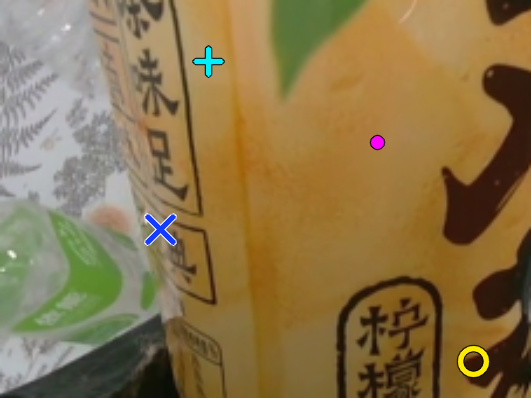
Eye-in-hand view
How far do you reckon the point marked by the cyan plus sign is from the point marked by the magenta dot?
1.8cm
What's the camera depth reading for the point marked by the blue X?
7.9cm
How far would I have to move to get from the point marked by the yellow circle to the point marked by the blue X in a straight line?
4.3cm
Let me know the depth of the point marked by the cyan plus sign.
6.2cm
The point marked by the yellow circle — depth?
7.8cm
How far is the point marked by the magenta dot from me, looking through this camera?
6.2cm
